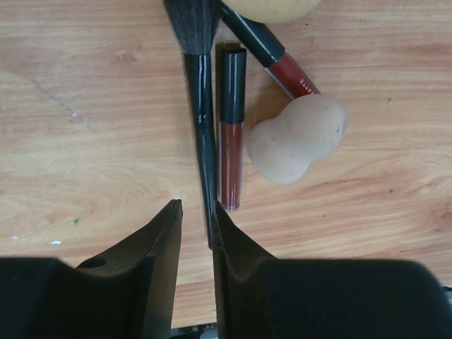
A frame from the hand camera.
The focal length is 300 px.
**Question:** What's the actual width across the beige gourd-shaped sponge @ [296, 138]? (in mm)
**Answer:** Around 29 mm

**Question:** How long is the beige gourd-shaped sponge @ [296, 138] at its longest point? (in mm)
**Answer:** Around 52 mm

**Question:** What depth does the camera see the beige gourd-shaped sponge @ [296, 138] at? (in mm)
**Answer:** Around 150 mm

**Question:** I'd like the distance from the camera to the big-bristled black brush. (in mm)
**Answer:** Around 129 mm

